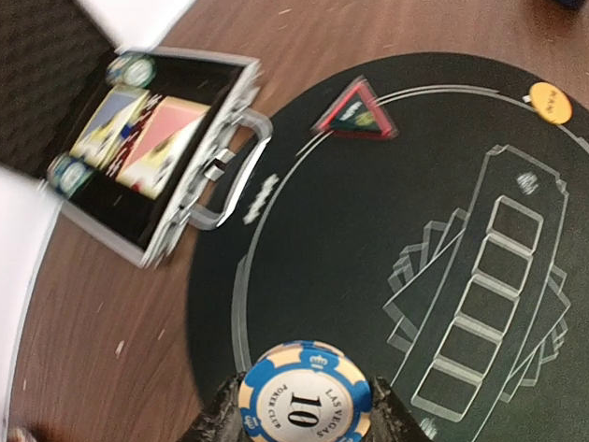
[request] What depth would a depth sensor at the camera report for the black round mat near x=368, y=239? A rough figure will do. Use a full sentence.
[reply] The black round mat near x=368, y=239 lies at roughly 0.24m from the camera.
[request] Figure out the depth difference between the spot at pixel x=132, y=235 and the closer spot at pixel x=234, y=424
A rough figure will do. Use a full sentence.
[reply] The range offset of the spot at pixel x=132, y=235 beyond the spot at pixel x=234, y=424 is 0.18m.
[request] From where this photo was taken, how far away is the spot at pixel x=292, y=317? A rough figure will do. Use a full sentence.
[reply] Looking through the camera, the spot at pixel x=292, y=317 is about 0.23m away.
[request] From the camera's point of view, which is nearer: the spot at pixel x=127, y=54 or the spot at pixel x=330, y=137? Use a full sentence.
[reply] Comparing the spot at pixel x=127, y=54 and the spot at pixel x=330, y=137, the smaller distance from the camera belongs to the spot at pixel x=330, y=137.
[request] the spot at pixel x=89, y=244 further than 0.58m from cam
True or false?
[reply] False.
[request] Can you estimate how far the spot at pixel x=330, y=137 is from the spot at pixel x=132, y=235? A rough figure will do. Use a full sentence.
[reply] The Euclidean distance from the spot at pixel x=132, y=235 to the spot at pixel x=330, y=137 measures 0.19m.
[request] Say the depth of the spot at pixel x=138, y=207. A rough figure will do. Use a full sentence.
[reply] The photo places the spot at pixel x=138, y=207 at a depth of 0.26m.
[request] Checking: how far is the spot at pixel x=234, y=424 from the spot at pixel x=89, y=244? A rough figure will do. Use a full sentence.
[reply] distance from the spot at pixel x=234, y=424 to the spot at pixel x=89, y=244 is roughly 0.31m
